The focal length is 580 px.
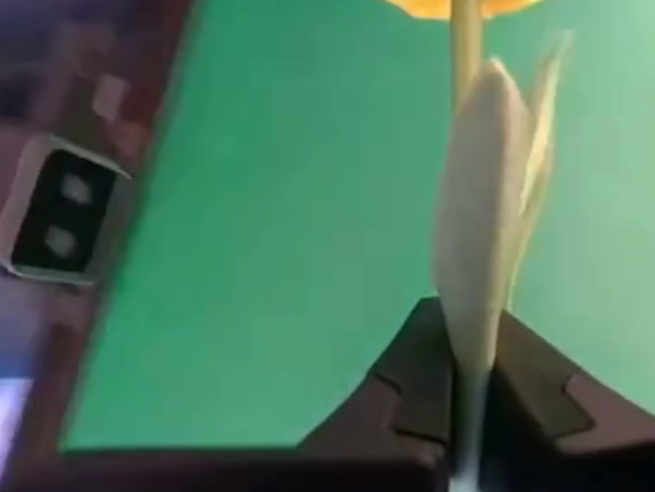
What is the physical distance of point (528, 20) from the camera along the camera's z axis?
0.193 meters

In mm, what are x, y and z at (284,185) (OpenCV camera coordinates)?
(-15, -22, 208)

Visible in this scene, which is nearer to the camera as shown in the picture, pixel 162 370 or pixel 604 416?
pixel 604 416

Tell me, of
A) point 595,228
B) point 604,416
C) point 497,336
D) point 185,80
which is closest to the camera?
point 604,416

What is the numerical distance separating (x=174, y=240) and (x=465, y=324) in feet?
0.497

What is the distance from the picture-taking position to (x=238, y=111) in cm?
21.7

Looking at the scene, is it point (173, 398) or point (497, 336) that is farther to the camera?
point (173, 398)

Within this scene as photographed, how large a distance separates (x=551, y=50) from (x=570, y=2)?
0.019 metres

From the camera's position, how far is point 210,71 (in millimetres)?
222

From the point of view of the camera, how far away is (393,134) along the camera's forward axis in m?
0.201

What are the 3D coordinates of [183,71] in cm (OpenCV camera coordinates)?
(-5.4, -6.6, 22.5)

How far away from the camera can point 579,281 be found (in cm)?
17.8

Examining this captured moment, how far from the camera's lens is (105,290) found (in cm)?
22.1

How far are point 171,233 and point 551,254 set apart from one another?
5.32 inches

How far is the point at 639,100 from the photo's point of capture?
0.180 m

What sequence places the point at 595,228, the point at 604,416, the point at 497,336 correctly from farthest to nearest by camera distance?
the point at 595,228 → the point at 497,336 → the point at 604,416

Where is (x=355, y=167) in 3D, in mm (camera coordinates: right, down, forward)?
(11, -28, 202)

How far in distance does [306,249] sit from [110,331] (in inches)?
3.09

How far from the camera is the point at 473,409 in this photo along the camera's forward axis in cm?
8.6

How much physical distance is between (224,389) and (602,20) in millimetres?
183

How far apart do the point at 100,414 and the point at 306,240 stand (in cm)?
9.7

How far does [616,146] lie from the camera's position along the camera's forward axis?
18.0cm
